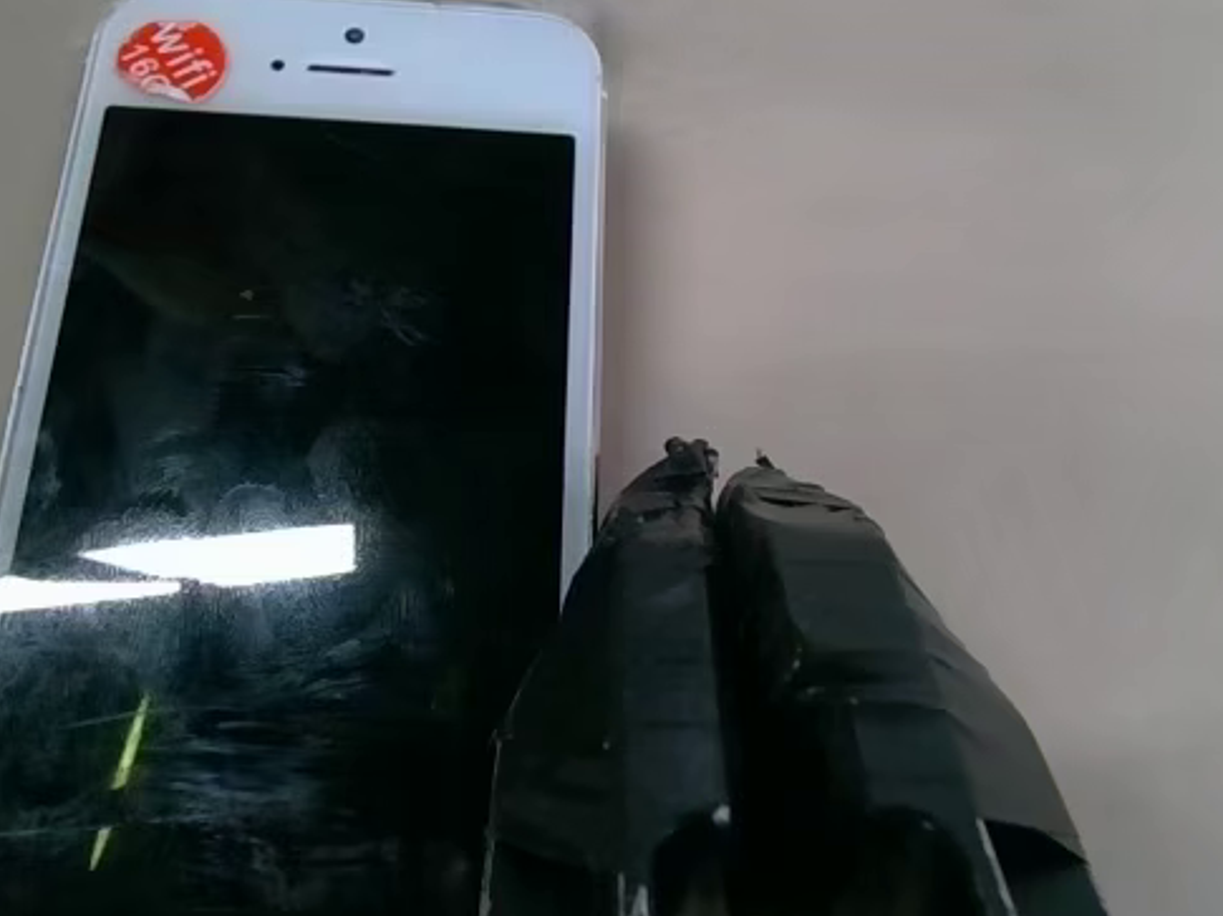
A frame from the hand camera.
How far should the jaws open to grab the small red sticker? Give it in cm. That'd be about 1.1 centimeters.
